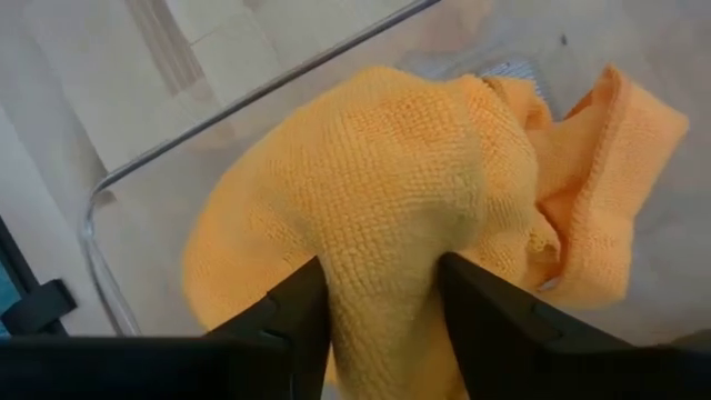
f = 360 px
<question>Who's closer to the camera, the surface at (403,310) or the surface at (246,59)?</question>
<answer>the surface at (403,310)</answer>
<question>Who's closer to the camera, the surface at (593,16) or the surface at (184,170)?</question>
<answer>the surface at (593,16)</answer>
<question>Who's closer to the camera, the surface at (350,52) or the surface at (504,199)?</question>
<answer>the surface at (504,199)</answer>
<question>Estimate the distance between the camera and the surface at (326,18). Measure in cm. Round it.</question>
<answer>~22 centimeters</answer>
